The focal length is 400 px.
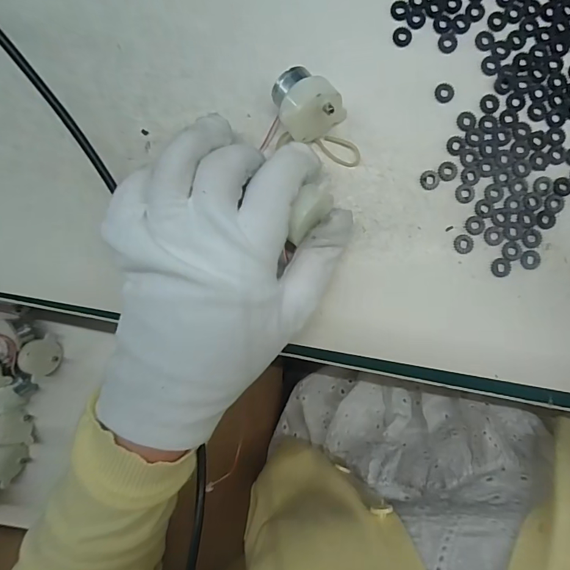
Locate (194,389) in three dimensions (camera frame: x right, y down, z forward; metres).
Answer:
(-0.041, 0.047, 0.187)

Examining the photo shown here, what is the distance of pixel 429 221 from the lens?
0.22m

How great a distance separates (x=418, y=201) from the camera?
0.22 m

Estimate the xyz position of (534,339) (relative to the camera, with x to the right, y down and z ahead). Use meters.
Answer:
(0.141, 0.030, 0.215)

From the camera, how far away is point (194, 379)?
0.19 meters

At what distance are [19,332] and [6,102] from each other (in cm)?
21.2

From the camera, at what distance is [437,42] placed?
0.21 metres

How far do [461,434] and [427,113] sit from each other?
8.89 inches

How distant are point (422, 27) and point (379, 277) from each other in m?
0.14

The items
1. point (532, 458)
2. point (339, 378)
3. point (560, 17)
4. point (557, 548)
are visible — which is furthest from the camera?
point (339, 378)

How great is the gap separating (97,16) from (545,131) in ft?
0.86

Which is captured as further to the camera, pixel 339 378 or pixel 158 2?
pixel 339 378

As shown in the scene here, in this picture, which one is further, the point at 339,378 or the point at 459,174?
the point at 339,378

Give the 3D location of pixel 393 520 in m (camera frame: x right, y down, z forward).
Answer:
(0.060, 0.128, 0.220)

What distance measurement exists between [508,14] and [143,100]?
8.33 inches

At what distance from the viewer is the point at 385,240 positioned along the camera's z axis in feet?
0.72

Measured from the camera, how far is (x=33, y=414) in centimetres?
40.0

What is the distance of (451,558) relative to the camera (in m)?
0.19

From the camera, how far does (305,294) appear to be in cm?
20.0

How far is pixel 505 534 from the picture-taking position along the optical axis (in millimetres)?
198

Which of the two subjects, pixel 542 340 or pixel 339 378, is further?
pixel 339 378

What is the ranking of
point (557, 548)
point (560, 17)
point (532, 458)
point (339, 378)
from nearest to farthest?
1. point (557, 548)
2. point (560, 17)
3. point (532, 458)
4. point (339, 378)

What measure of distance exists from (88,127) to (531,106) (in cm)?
24.9
